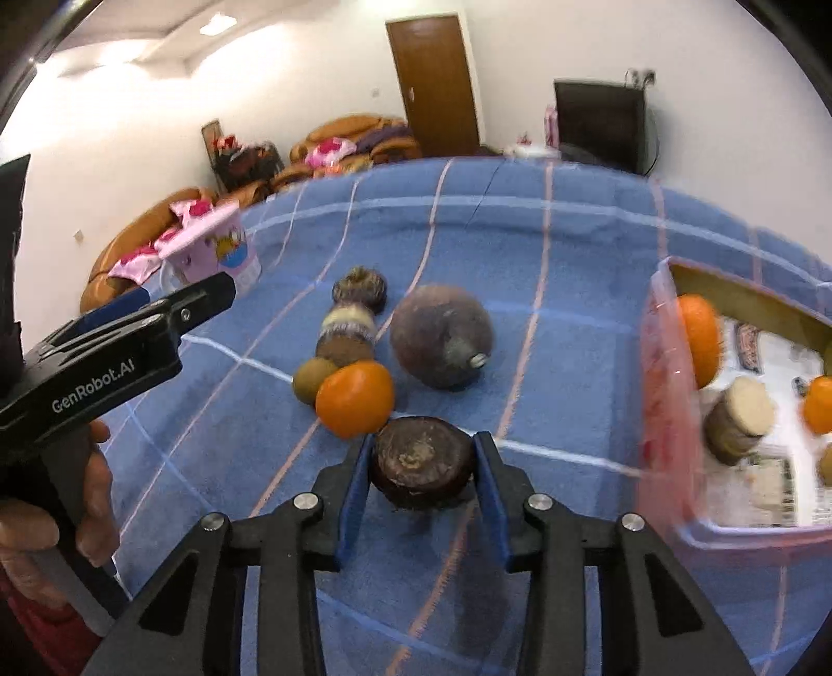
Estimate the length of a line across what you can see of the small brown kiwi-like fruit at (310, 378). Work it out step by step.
Physical size ≈ 2.5 cm
Opposite edges: (298, 399), (324, 358)
Size in the image = √((324 − 298)² + (399 − 358)²) = 49 px
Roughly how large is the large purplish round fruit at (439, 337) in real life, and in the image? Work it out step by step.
Physical size ≈ 4.7 cm
Opposite edges: (418, 380), (464, 290)
Size in the image = √((464 − 418)² + (380 − 290)²) = 101 px
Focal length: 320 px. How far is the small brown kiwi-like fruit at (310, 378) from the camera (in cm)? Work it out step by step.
Depth = focal length × physical size ÷ size in the image = 320 × 2.5 ÷ 49 = 16.3 cm
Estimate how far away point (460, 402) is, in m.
0.15
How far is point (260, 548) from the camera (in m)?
0.06
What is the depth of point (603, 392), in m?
0.14
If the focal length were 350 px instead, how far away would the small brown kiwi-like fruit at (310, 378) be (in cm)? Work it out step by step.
Depth = focal length × physical size ÷ size in the image = 350 × 2.5 ÷ 49 = 17.9 cm
